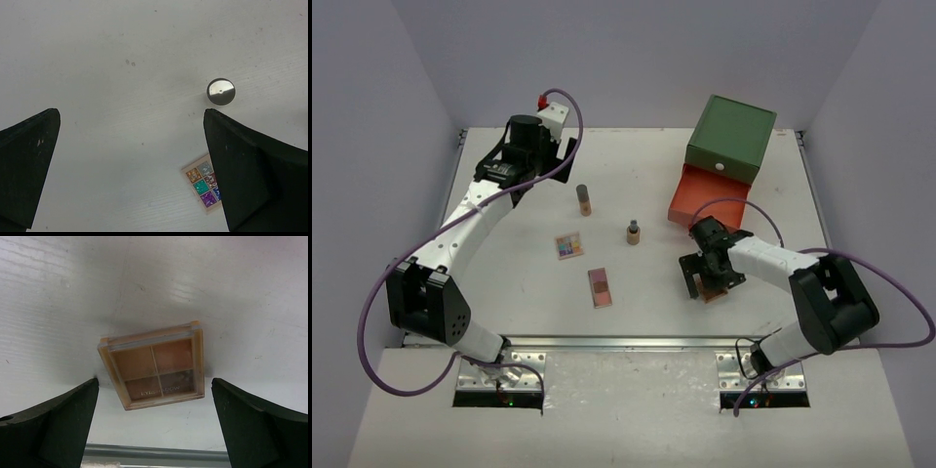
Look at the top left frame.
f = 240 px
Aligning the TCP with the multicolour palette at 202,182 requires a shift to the right.
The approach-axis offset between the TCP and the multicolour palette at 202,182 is 3.5 cm.
